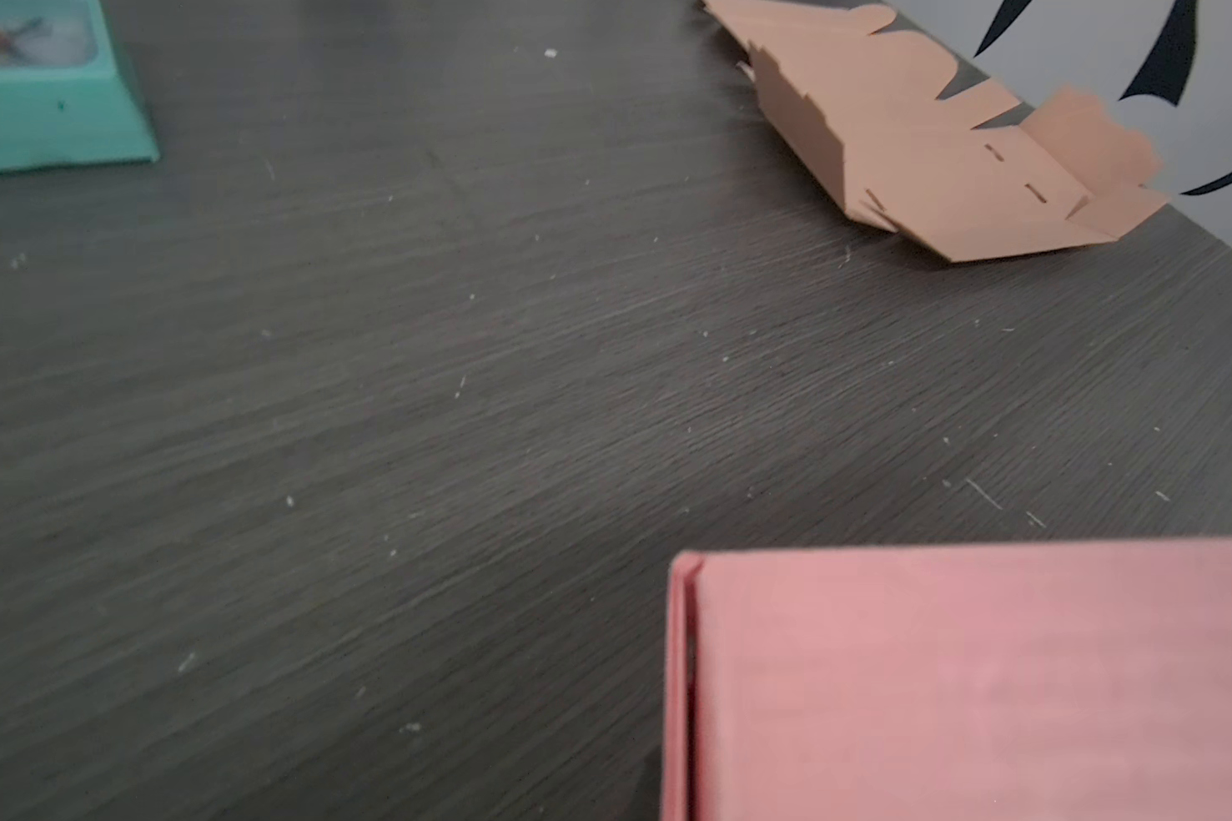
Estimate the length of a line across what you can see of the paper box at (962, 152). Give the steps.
Actual size ~ 25.5 cm
Edge pixels: (750, 61), (1135, 226)
Size in pixels = sqrt((1135 - 750)**2 + (226 - 61)**2) = 419 px
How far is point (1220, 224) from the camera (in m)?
0.460
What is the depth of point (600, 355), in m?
0.212
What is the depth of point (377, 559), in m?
0.153
